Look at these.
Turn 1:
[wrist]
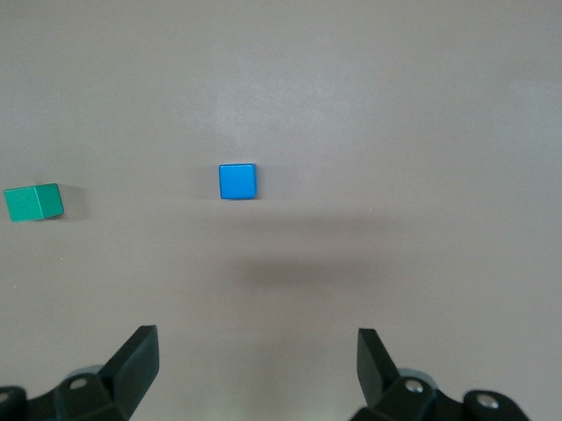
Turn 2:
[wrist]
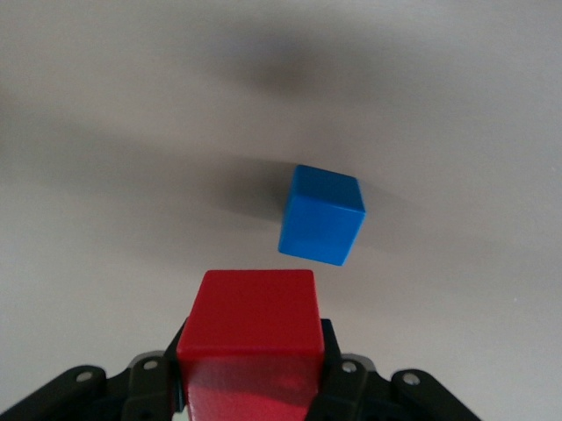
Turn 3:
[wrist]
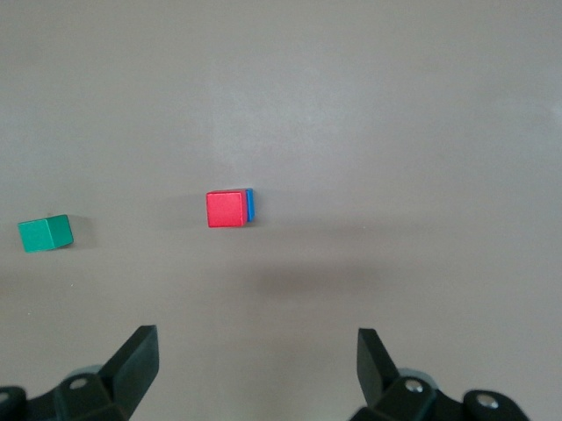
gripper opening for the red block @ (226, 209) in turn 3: 5.6 centimeters.
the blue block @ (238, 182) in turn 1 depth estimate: 49.6 centimeters.
